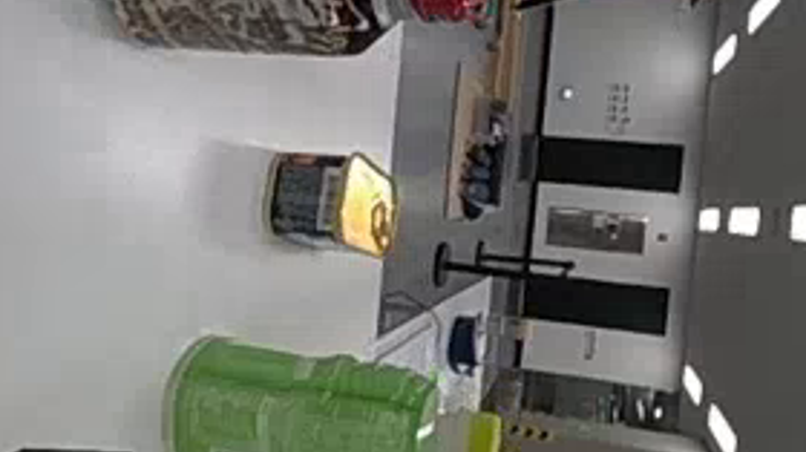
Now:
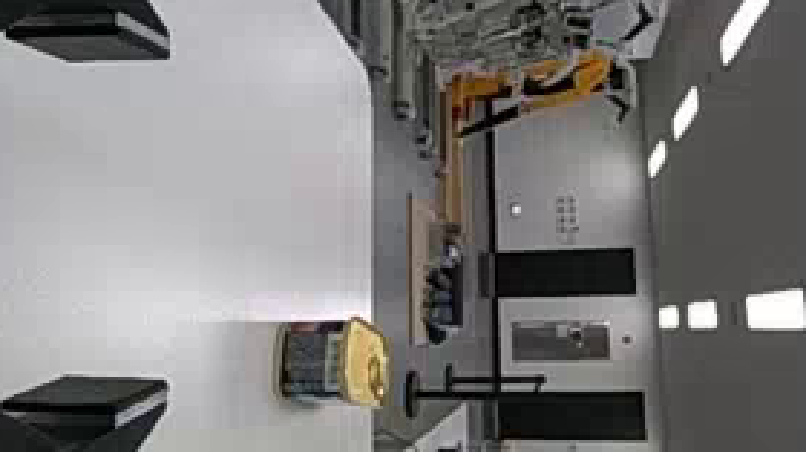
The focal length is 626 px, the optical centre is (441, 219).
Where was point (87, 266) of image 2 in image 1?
[6, 32]
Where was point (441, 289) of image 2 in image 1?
[481, 166]
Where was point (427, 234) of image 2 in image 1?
[472, 109]
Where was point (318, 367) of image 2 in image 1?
[311, 203]
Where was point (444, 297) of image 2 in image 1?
[483, 175]
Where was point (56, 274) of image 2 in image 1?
out of view
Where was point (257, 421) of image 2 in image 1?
[241, 254]
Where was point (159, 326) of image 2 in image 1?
[113, 127]
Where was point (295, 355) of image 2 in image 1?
[288, 188]
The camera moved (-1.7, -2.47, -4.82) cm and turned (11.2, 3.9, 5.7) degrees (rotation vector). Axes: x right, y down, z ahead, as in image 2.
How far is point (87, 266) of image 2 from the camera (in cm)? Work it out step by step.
Match in image 1: (6, 32)
Lens distortion: small
Corrected for the turn = (6, 32) rotated by (-11.2, -3.9, -5.7) degrees = (-56, 200)
Disparity in x = -56 - 87 = -143 px
Pixels from centre = -56 - 441 = -497 px
Depth = (focal length * move right - pixels from centre * move ahead) / disparity = (626 * (-1.7) - (-497) * (-4.82)) / (-143) = (-1064.2 - 2395.54) / (-143) = -3459.74 / (-143) = 24.2 cm
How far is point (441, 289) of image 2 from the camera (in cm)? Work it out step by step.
Match in image 1: (481, 166)
Lens distortion: small
Corrected for the turn = (481, 166) rotated by (-11.2, -3.9, -5.7) degrees = (439, 287)
Disparity in x = 439 - 441 = -2 px, too small to triangulate
Depth ≈ 492.8 cm
